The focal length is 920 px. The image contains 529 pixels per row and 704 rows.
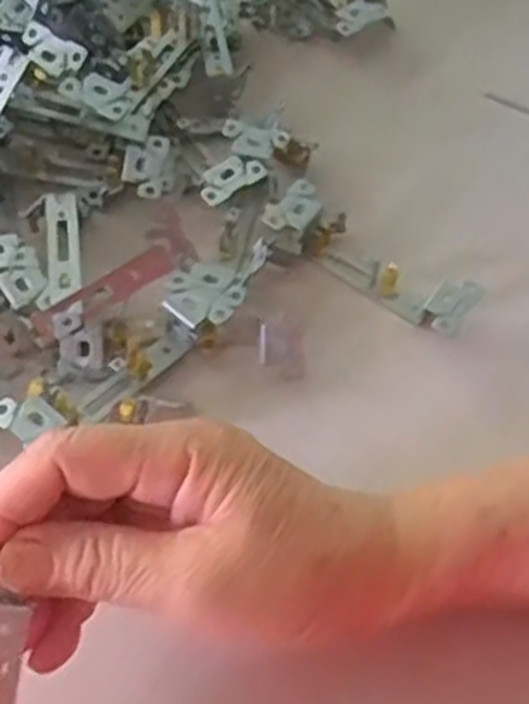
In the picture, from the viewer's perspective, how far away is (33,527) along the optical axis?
0.972 ft

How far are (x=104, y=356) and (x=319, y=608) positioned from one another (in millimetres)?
160

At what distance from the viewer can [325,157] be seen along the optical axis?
1.566 ft

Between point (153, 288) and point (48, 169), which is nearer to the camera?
point (153, 288)

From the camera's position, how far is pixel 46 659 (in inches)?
12.73

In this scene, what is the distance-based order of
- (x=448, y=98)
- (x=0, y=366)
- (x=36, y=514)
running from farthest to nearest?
1. (x=448, y=98)
2. (x=0, y=366)
3. (x=36, y=514)

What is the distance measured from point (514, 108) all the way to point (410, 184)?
8.6cm

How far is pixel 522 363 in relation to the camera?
1.410 ft

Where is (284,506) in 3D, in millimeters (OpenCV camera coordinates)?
(7, 49, 295)

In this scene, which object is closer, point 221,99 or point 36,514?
point 36,514

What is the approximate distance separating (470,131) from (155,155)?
0.179 m

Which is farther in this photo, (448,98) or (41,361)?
(448,98)

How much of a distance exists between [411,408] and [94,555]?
170 millimetres

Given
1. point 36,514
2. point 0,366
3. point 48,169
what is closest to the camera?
point 36,514

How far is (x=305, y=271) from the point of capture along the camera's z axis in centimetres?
45.1

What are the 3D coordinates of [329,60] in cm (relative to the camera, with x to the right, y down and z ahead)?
(3.7, -16.5, 52.3)

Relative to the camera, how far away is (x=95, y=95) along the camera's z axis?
440mm

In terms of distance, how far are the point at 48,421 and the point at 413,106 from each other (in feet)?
0.888

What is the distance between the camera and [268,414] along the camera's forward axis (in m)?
0.409

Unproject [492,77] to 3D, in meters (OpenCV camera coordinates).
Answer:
(0.130, -0.157, 0.516)

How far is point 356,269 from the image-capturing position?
1.481 ft

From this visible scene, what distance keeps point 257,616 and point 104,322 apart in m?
0.173

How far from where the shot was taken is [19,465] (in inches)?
11.66
